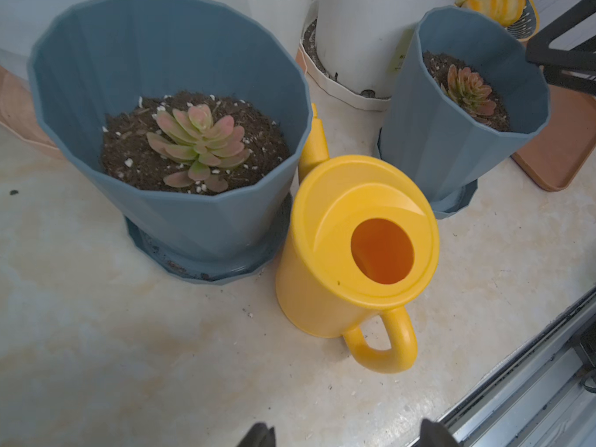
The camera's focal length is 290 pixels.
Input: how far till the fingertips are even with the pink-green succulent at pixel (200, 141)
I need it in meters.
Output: 0.138 meters
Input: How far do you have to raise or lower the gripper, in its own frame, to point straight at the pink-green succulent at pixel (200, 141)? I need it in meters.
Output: Up by 0.069 meters
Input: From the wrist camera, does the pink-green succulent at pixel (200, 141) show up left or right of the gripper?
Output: Left
